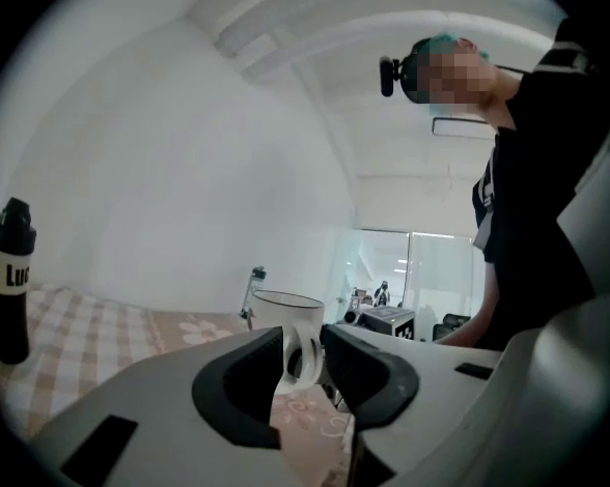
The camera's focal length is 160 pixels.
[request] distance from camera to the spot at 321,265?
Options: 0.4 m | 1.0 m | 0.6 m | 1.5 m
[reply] 1.5 m
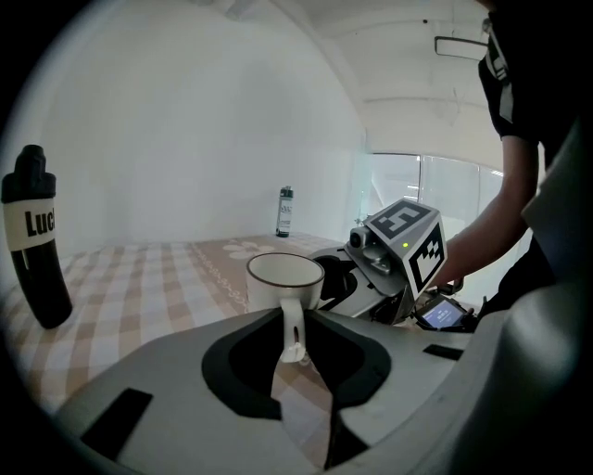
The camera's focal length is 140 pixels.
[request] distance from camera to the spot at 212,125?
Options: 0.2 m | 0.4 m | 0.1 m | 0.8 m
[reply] 0.4 m
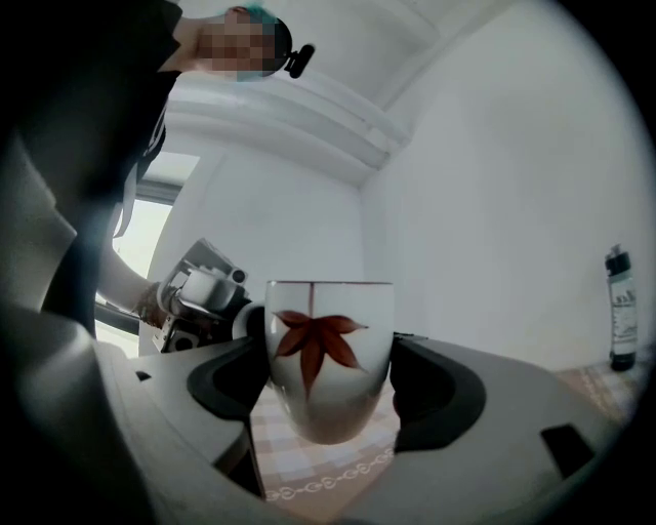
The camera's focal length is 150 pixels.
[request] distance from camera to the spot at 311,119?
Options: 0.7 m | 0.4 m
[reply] 0.7 m
